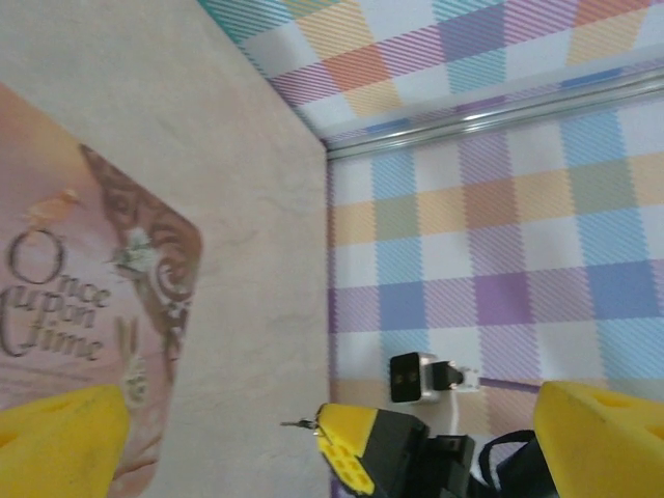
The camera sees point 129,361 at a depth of 23.6 cm.
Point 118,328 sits 23.2 cm from the camera.
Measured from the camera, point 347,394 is 76.3 cm away.
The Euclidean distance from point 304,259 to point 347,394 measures 28.2 cm.
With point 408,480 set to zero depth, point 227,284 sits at 18.6 cm.
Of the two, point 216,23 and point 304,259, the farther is point 304,259.
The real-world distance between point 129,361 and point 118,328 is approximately 2.1 cm.
